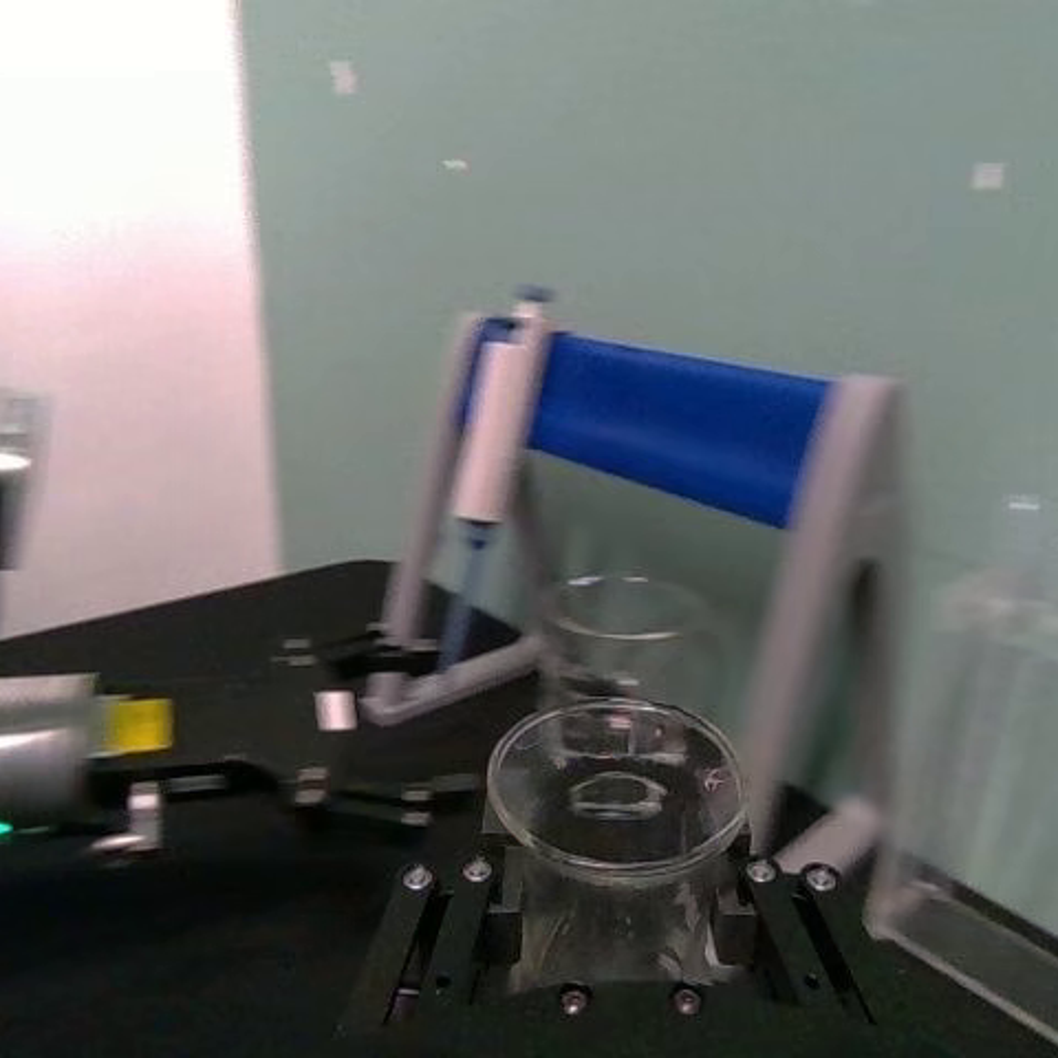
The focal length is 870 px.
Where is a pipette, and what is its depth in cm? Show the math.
Location: (512, 362)
Opposite edges: (456, 474), (513, 484)
Span in pixels = sqrt((513 - 456)^2 + (484 - 474)^2) = 58 px
Physical span ≈ 3.5 cm
Depth = focal length * physical span / span in pixels = 870 * 3.5 / 58 = 52.5 cm
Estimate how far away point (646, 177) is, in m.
0.546
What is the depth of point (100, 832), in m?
0.341
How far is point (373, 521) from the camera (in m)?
0.910
